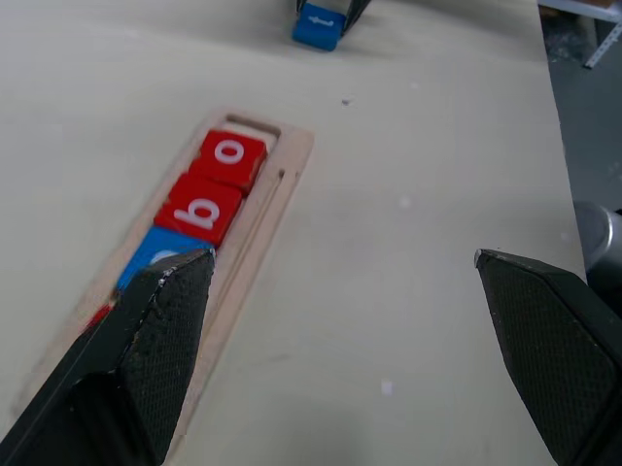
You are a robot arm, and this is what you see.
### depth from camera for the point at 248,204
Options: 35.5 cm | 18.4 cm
18.4 cm

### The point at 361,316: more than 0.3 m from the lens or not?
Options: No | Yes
No

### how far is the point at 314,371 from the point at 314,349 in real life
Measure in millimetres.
9 mm

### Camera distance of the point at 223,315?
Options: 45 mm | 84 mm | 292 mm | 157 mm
157 mm

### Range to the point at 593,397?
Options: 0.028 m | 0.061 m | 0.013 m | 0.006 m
0.061 m

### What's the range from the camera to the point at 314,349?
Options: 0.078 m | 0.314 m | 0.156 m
0.156 m

